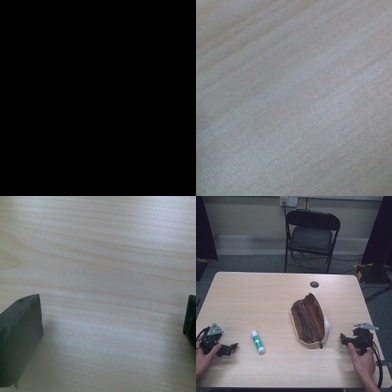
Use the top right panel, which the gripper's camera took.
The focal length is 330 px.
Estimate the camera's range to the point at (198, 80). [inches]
It's about 4.4 in away.
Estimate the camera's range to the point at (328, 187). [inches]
It's about 3.9 in away.
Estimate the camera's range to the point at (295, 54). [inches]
It's about 4.6 in away.
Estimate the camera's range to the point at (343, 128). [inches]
It's about 4.2 in away.
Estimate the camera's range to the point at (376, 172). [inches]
It's about 4.0 in away.
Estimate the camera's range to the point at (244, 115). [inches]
It's about 4.2 in away.
